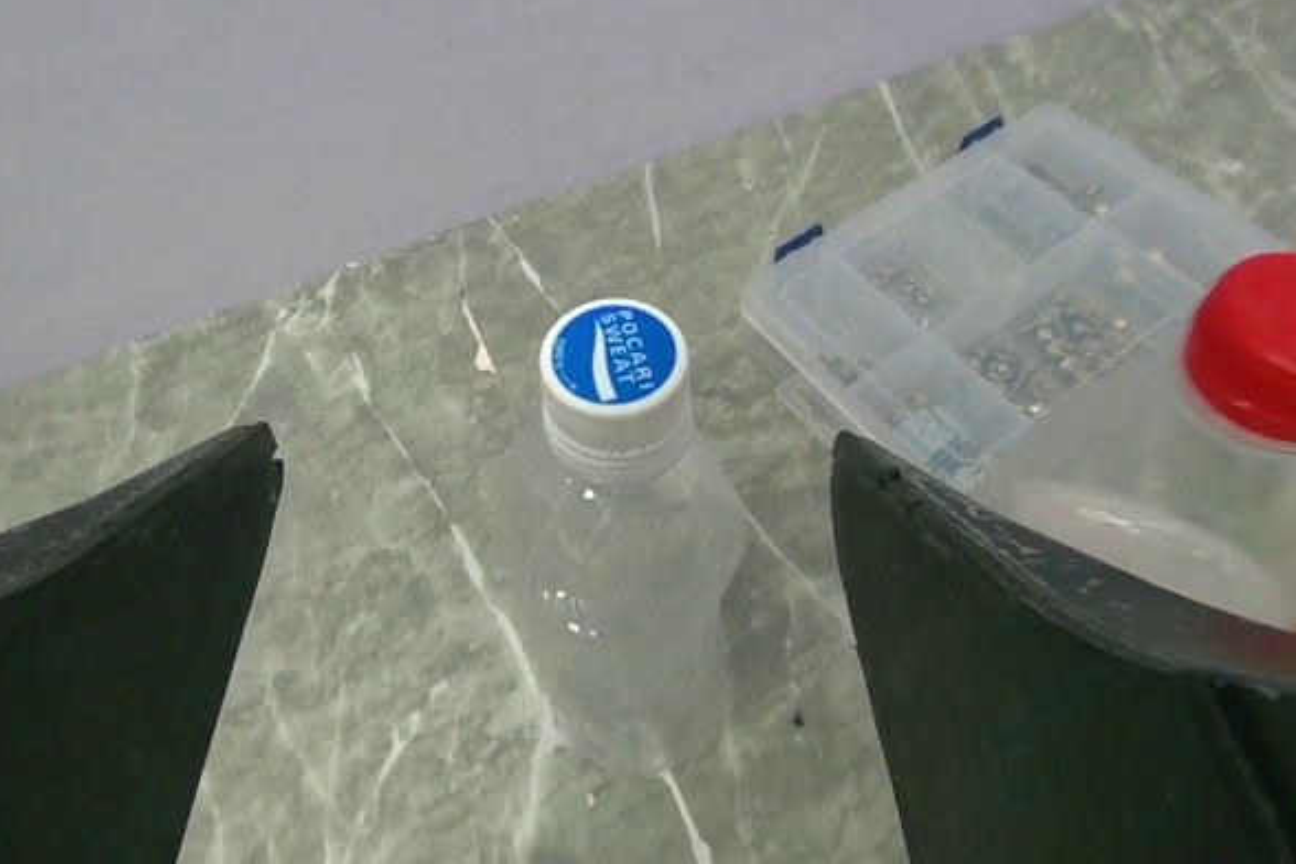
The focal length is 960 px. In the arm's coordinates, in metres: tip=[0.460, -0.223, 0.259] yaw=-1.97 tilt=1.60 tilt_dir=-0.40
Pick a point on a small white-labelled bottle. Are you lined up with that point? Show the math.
Small white-labelled bottle: pixel (622, 516)
Where the gripper would land if lowered vertically: (621, 838)
Error right in the picture ≈ 0.009 m
Error up in the picture ≈ 0.023 m
Picture right, in the arm's axes = (cos(yaw), sin(yaw)) = (cos(-1.97), sin(-1.97)) = (-0.389, -0.921)
Picture up, in the arm's axes = (-sin(yaw), cos(yaw)) = (0.921, -0.389)
Move = error right × picture right + error up × picture up = 0.009 × (-0.389, -0.921) + 0.023 × (0.921, -0.389) = (0.018, -0.017) m
Goal = tip + move = (0.460, -0.223) + (0.018, -0.017) = (0.478, -0.240) m
Distance to move = √(0.018² + (-0.017)²) = 0.025 m
Lined up (within 0.02 m)? 0.025 ≥ 0.02, so no
